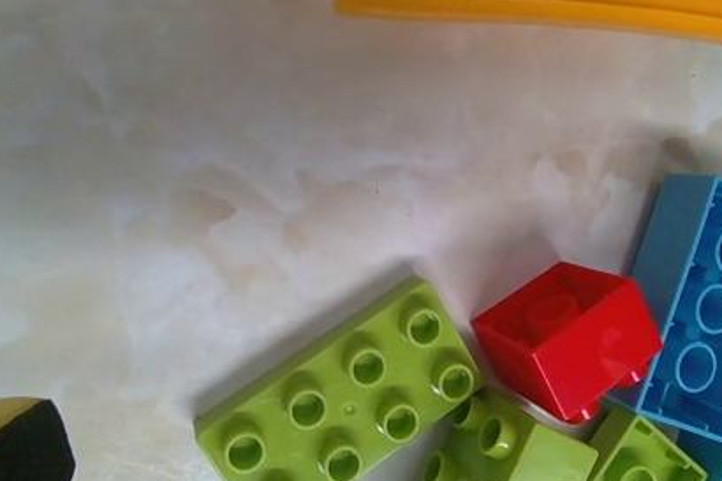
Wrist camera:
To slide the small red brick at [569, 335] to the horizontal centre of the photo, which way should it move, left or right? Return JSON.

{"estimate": "left"}

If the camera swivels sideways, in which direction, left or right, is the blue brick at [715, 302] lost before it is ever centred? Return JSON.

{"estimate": "left"}

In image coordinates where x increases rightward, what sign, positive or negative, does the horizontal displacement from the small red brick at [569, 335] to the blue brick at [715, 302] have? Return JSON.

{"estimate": "positive"}

